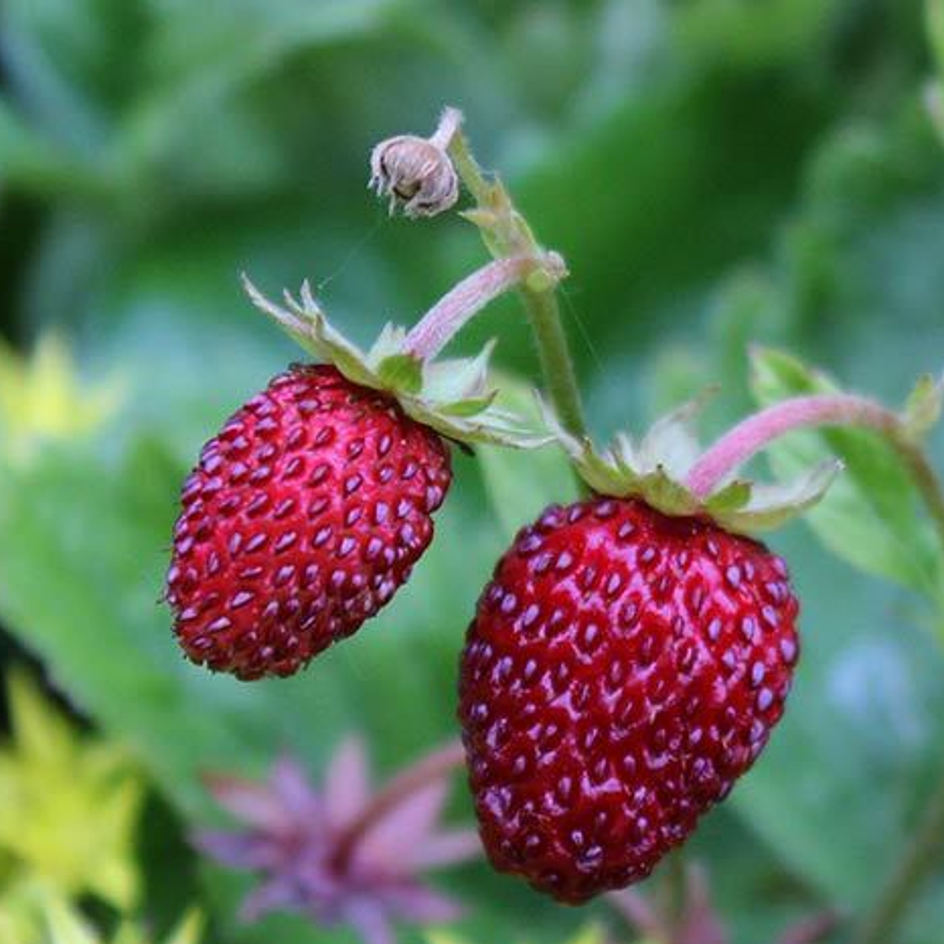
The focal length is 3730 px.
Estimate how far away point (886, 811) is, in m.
0.172
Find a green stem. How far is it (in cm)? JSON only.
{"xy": [920, 483], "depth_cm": 14.0}
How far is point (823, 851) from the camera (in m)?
0.169
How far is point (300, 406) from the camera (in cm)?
12.7
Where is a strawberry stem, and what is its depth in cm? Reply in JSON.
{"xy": [531, 288], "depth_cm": 12.9}
